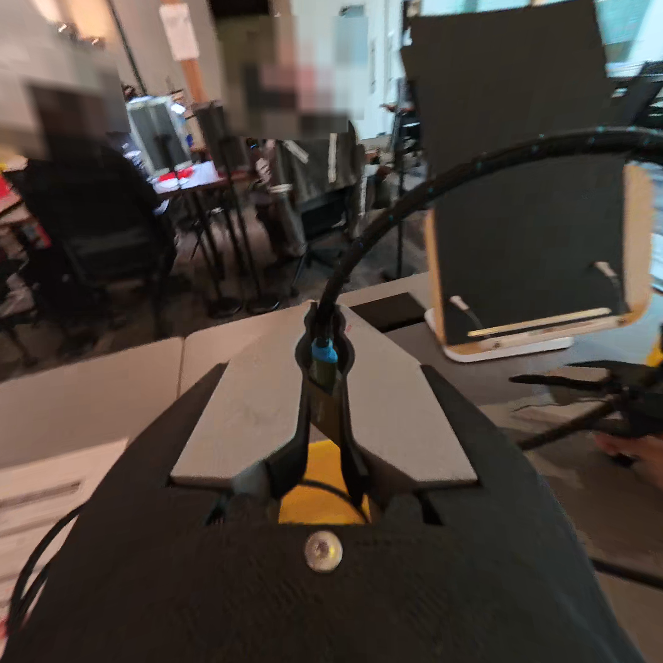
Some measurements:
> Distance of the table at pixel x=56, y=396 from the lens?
It's 0.591 metres away.
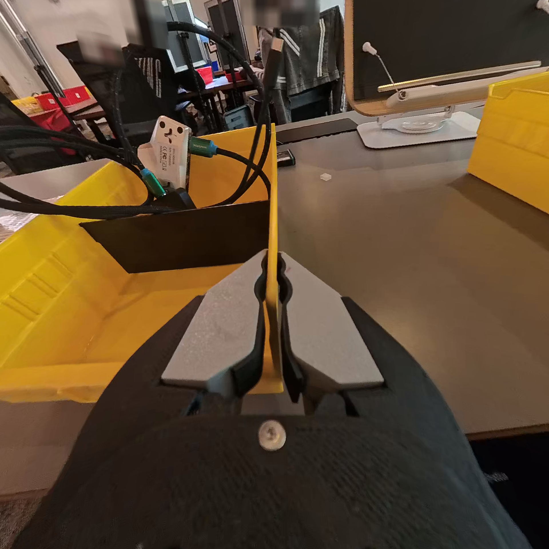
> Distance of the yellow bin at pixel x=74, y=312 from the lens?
It's 0.209 metres away.
